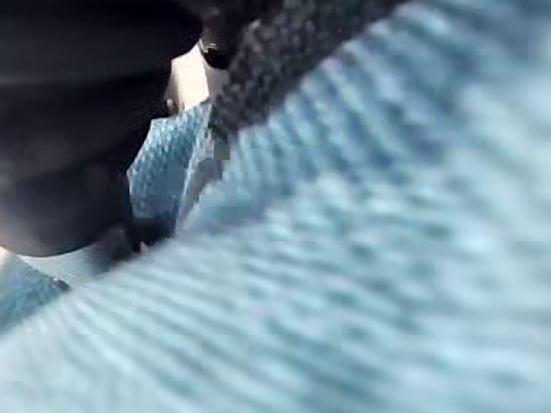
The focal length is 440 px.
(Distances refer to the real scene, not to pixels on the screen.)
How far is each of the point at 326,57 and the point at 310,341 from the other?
48 millimetres

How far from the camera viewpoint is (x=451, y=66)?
2.48 inches

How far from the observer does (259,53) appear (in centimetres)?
8.2

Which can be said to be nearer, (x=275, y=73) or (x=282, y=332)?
(x=282, y=332)

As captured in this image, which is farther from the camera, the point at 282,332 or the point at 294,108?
the point at 294,108

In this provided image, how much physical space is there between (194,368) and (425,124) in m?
0.047

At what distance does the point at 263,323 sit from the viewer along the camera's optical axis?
0.201ft

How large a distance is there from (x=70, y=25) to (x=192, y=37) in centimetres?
1.9

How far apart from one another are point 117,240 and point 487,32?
0.252ft

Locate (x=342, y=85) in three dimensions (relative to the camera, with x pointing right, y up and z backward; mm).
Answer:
(11, 20, -75)

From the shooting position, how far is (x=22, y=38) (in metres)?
0.061

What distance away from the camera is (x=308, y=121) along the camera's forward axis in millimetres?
77

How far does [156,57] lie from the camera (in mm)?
72

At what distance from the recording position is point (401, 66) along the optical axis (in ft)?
0.223

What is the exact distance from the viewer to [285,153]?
0.078 metres

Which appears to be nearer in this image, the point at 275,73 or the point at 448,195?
the point at 448,195

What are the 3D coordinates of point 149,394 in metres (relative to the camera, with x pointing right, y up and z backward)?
(-0.019, -0.028, -0.061)

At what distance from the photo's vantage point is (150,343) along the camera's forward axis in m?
0.066

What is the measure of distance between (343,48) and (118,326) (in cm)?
6.0

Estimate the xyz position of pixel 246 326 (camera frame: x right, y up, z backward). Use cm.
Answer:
(-0.4, -1.7, -6.2)
